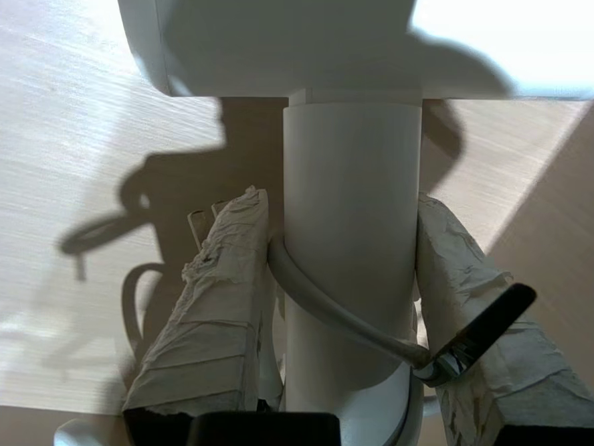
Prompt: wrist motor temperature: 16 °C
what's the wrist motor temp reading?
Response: 16 °C

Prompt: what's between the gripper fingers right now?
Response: a white cylinder with a cable around it

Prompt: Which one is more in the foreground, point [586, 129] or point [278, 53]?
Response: point [278, 53]

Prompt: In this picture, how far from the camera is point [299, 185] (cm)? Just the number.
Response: 10.8

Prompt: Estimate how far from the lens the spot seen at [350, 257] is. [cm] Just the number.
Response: 10.5

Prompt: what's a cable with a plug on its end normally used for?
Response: carrying power or data

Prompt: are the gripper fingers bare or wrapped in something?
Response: They're wrapped in pale, wrinkled tape.

